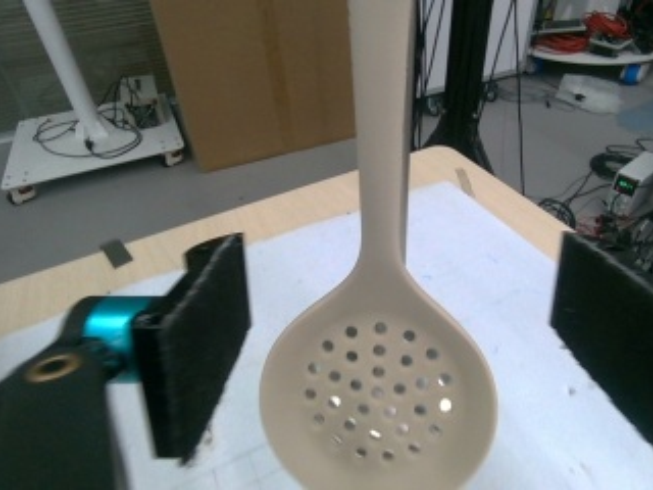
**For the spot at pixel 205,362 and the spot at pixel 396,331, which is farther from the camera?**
The spot at pixel 396,331

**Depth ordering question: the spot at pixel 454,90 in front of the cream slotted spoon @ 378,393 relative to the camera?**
No

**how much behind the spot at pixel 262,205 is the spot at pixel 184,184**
1248 mm

